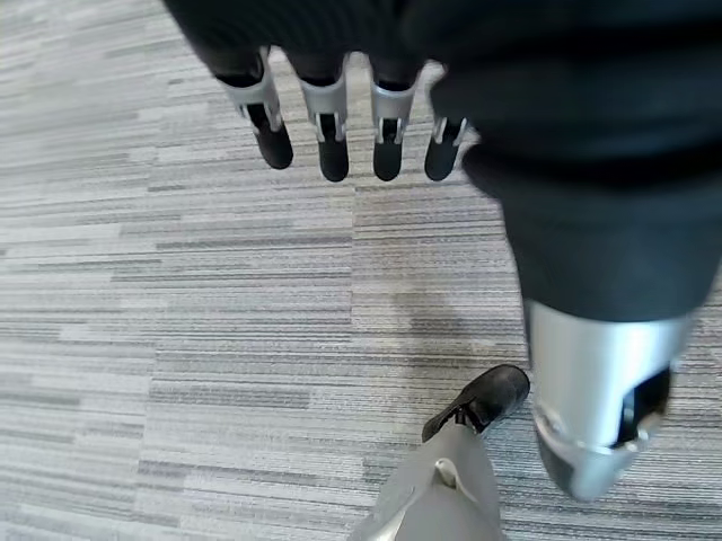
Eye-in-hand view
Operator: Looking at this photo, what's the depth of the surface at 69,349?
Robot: Close to 73 cm.
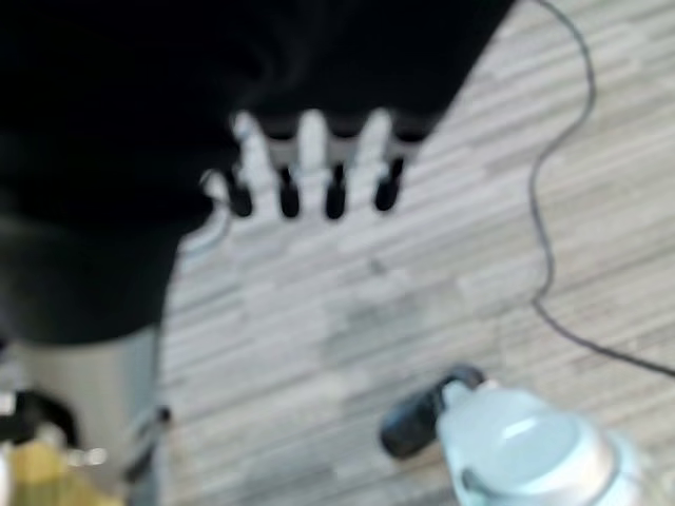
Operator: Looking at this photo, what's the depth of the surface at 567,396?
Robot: Close to 50 cm.
